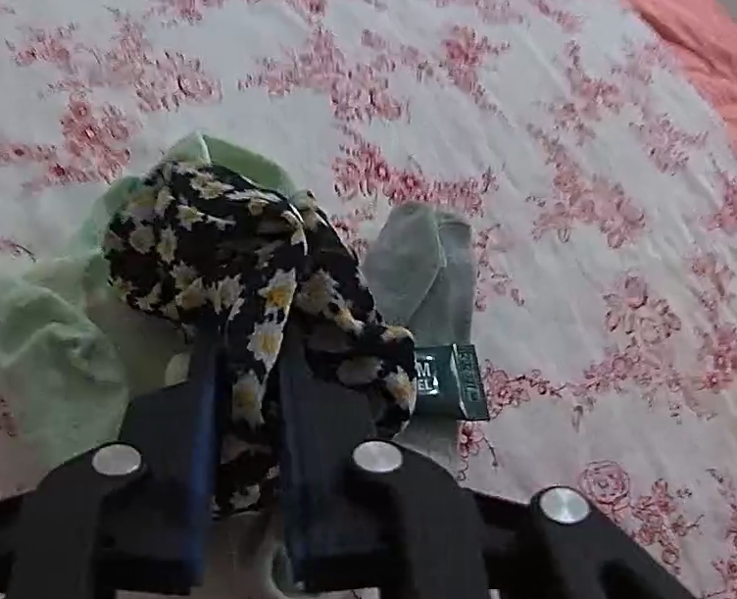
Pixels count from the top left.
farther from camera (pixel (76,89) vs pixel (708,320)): pixel (708,320)
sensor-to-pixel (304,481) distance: 8.0 centimetres
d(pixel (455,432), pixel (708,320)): 14.8 centimetres
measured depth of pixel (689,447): 19.9 centimetres
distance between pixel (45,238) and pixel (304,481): 13.3 centimetres
